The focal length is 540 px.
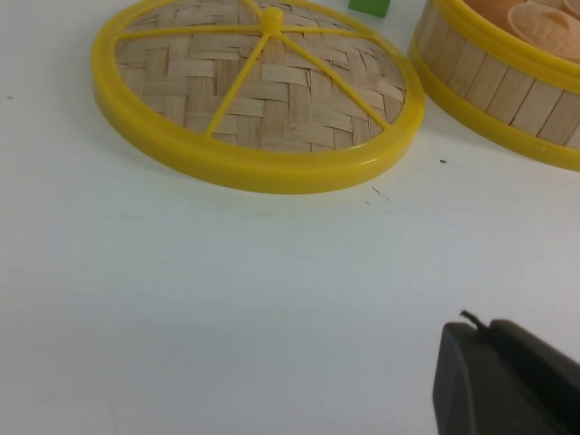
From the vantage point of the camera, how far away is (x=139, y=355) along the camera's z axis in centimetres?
22.3

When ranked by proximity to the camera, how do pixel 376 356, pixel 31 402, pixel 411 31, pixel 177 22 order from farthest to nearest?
1. pixel 411 31
2. pixel 177 22
3. pixel 376 356
4. pixel 31 402

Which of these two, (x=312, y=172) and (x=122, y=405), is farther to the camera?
(x=312, y=172)

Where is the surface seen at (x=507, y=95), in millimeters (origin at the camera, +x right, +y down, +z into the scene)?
(143, -81, 369)

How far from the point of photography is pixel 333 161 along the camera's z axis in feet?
1.011

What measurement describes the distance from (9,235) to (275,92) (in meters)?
0.163

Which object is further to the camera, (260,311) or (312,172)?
(312,172)

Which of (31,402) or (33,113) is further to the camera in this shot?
(33,113)

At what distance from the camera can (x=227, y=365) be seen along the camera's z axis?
0.228m

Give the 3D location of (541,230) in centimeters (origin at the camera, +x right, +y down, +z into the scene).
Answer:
(14.8, 0.8, 32.9)

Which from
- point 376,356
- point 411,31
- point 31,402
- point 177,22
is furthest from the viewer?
point 411,31

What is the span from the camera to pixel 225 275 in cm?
26.0

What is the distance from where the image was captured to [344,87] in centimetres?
34.0

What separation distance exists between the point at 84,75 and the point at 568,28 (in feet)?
1.045

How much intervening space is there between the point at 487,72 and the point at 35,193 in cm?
29.0

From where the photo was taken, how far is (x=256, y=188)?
0.304 meters

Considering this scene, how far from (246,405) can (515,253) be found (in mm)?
179

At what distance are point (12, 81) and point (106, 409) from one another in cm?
22.9

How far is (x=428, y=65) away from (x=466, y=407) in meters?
0.356

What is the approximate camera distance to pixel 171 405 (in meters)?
0.211

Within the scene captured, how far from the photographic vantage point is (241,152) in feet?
0.977

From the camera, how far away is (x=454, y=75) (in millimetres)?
392

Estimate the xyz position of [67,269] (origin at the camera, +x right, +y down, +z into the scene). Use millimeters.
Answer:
(-102, 24, 246)
